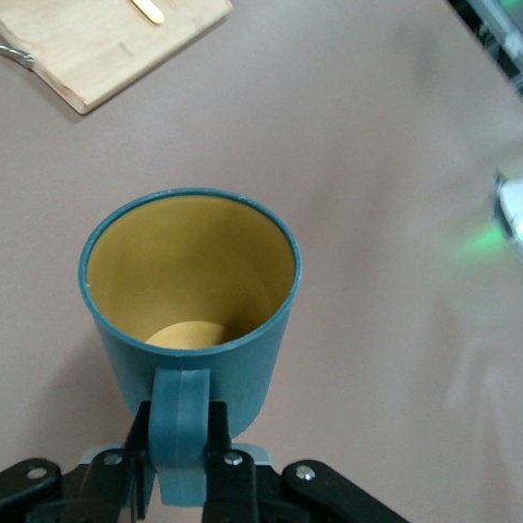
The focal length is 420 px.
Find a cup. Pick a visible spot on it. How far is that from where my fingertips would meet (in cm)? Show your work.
Where the fingertips would meet: at (181, 425), depth ≈ 16.4 cm
Cup: at (191, 271), depth ≈ 20.2 cm
Ahead = object depth - fingertip depth = 20.2 - 16.4 = 3.8 cm
Right of the fingertips ≈ 0.2 cm
Down from the fingertips ≈ -6.0 cm
Straight-line distance = √(ahead² + right² + down²) = √(3.8² + 0.2² + (-6.0)²) = 7.1 cm
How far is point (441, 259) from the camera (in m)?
0.68
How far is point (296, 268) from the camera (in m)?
0.15
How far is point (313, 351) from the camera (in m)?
0.45
